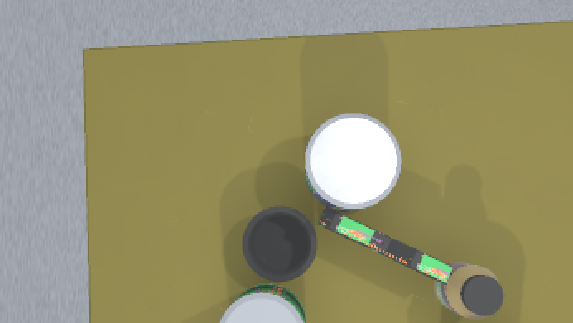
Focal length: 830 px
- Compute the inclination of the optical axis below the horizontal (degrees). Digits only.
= 85
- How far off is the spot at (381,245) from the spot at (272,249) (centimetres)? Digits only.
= 12
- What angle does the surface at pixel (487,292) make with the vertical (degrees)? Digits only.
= 90
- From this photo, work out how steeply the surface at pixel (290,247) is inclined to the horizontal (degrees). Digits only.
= 0
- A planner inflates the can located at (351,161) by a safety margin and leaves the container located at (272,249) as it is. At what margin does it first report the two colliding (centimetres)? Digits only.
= 2
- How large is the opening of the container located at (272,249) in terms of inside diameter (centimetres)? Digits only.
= 5
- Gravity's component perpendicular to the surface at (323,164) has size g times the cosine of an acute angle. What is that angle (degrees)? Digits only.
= 0
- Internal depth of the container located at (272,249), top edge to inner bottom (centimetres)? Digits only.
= 4
